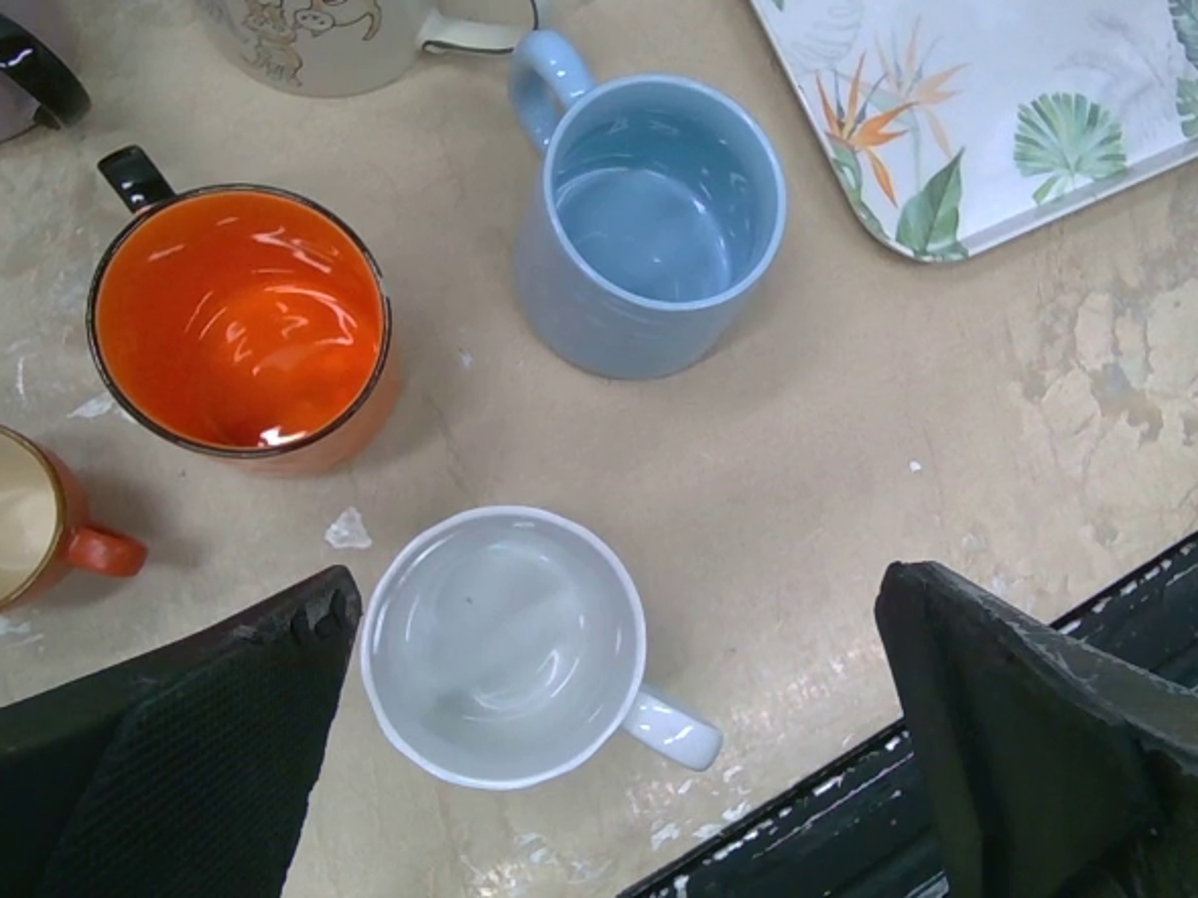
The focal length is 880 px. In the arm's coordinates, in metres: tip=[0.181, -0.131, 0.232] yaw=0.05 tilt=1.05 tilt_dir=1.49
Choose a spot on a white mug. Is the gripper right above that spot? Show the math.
White mug: at (506, 620)
Spot straight below the gripper: (538, 599)
Error right in the picture ≈ -0.012 m
Error up in the picture ≈ -0.008 m
Picture right, in the arm's axes = (cos(yaw), sin(yaw)) = (cos(0.05), sin(0.05)) = (0.999, 0.050)
Picture up, in the arm's axes = (-sin(yaw), cos(yaw)) = (-0.050, 0.999)
Move = error right × picture right + error up × picture up = -0.012 × (0.999, 0.050) + (-0.008) × (-0.050, 0.999) = (-0.012, -0.009) m
New position = tip + move = (0.181, -0.131) + (-0.012, -0.009) = (0.169, -0.140) m
Distance to move = √((-0.012)² + (-0.009)²) = 0.015 m
Lined up (within 0.02 m)? 0.015 < 0.02, so yes
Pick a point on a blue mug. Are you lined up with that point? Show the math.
Blue mug: at (648, 242)
Spot straight below the gripper: (538, 599)
Error right in the picture ≈ 0.042 m
Error up in the picture ≈ 0.158 m
Picture right, in the arm's axes = (cos(yaw), sin(yaw)) = (cos(0.05), sin(0.05)) = (0.999, 0.050)
Picture up, in the arm's axes = (-sin(yaw), cos(yaw)) = (-0.050, 0.999)
Move = error right × picture right + error up × picture up = 0.042 × (0.999, 0.050) + 0.158 × (-0.050, 0.999) = (0.034, 0.160) m
New position = tip + move = (0.181, -0.131) + (0.034, 0.160) = (0.215, 0.029) m
Distance to move = √(0.034² + 0.160²) = 0.164 m
Lined up (within 0.02 m)? 0.164 ≥ 0.02, so no
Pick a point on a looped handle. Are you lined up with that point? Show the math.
Looped handle: at (547, 70)
Spot straight below the gripper: (538, 599)
Error right in the picture ≈ -0.010 m
Error up in the picture ≈ 0.191 m
Picture right, in the arm's axes = (cos(yaw), sin(yaw)) = (cos(0.05), sin(0.05)) = (0.999, 0.050)
Picture up, in the arm's axes = (-sin(yaw), cos(yaw)) = (-0.050, 0.999)
Move = error right × picture right + error up × picture up = -0.010 × (0.999, 0.050) + 0.191 × (-0.050, 0.999) = (-0.020, 0.190) m
New position = tip + move = (0.181, -0.131) + (-0.020, 0.190) = (0.161, 0.059) m
Distance to move = √((-0.020)² + 0.190²) = 0.191 m
Lined up (within 0.02 m)? 0.191 ≥ 0.02, so no
